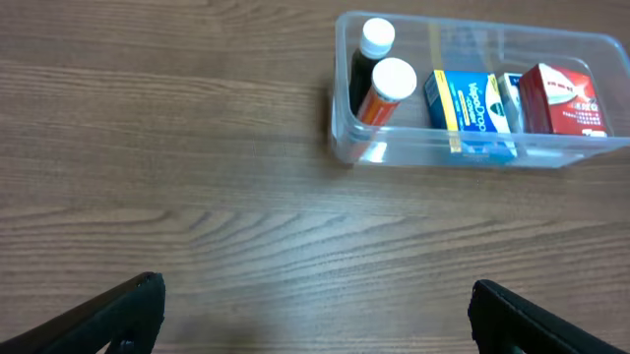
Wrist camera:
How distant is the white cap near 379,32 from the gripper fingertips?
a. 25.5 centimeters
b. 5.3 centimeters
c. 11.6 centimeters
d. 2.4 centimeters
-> a. 25.5 centimeters
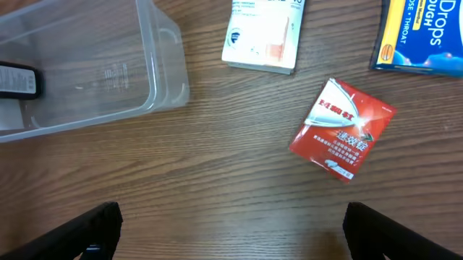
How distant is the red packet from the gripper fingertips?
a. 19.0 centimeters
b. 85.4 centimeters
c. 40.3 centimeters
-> a. 19.0 centimeters
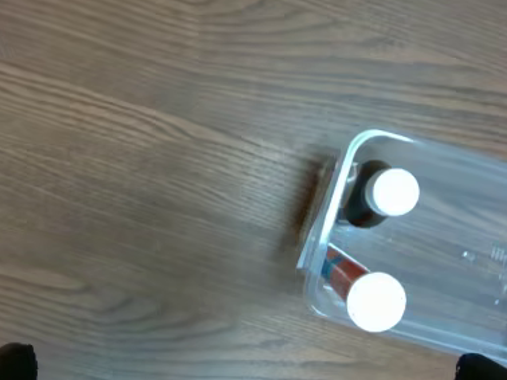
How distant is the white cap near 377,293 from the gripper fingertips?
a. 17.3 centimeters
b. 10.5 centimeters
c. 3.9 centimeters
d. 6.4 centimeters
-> a. 17.3 centimeters
